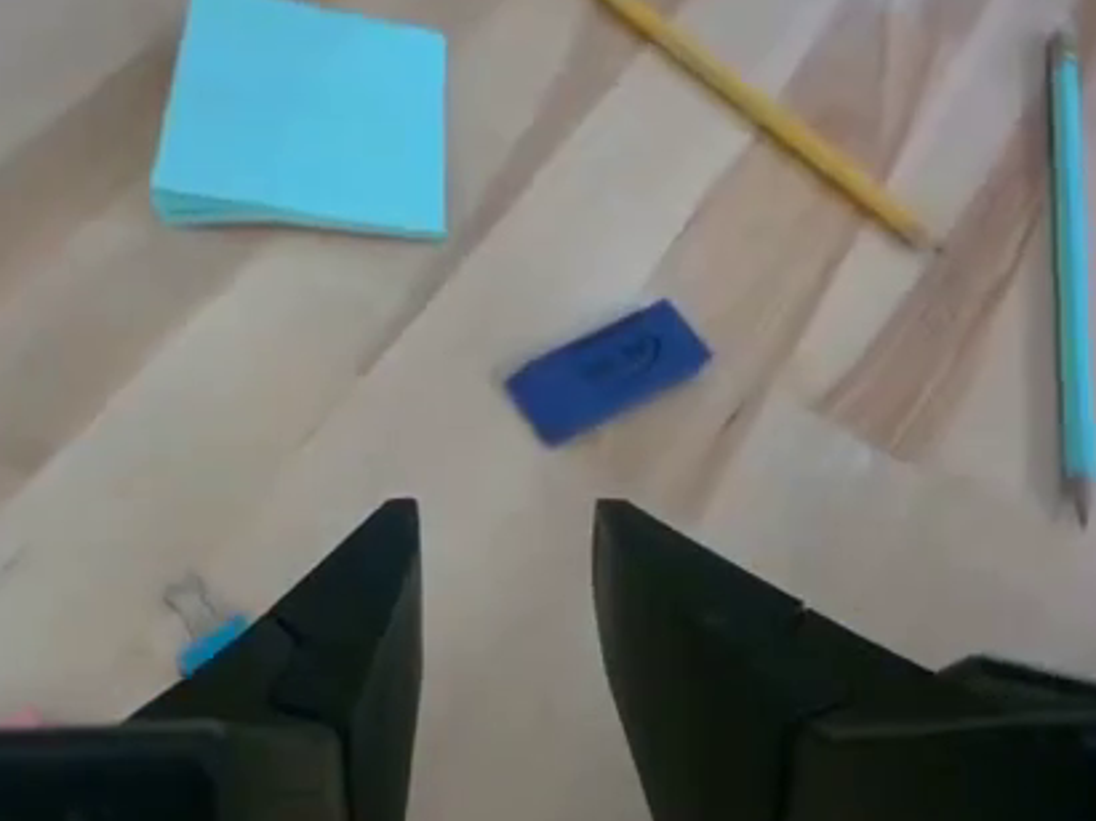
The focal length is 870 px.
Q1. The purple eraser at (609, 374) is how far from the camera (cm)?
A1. About 22.7 cm.

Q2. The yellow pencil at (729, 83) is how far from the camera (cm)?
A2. About 28.7 cm.

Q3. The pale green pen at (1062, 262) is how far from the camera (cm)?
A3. About 25.7 cm.

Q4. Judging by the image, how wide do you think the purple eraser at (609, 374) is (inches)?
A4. About 0.9 in.

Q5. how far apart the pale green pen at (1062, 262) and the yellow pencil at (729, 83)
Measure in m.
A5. About 0.114 m.

